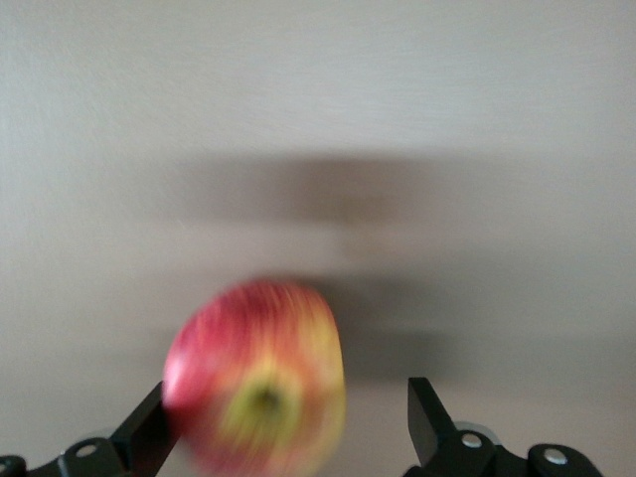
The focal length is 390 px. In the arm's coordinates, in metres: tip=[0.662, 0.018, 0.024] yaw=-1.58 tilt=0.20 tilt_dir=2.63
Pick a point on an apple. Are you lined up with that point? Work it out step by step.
Apple: pixel (254, 401)
Going straight down, the gripper lands at: (296, 388)
Gap right in the image ≈ -0.008 m
Gap up in the image ≈ 0.019 m, after correcting for the viewing angle (in raw pixels, the point is below the landing spot)
Image right, in the arm's axes = (cos(yaw), sin(yaw)) = (cos(-1.58), sin(-1.58)) = (-0.009, -1.000)
Image up, in the arm's axes = (-sin(yaw), cos(yaw)) = (1.000, -0.009)
Move = gap right · image right + gap up · image up = -0.008 · (-0.009, -1.000) + 0.019 · (1.000, -0.009) = (0.019, 0.008) m
New position = tip + move = (0.662, 0.018) + (0.019, 0.008) = (0.681, 0.026) m
Length of the move = √(0.019² + 0.008²) = 0.021 m
Lined up (within 0.02 m)? 0.021 ≥ 0.02, so no
